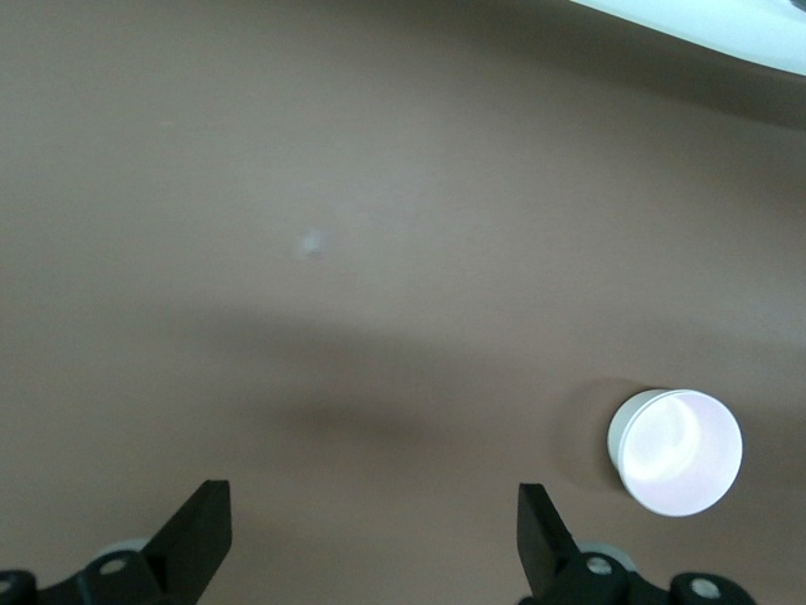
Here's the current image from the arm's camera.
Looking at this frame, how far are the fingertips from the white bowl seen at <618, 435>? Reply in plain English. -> Around 38 cm to the white bowl seen at <618, 435>.
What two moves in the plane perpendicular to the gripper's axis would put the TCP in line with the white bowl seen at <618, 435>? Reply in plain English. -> To center the white bowl seen at <618, 435> on the tool axis, the gripper moves 22 cm right and 9 cm down.
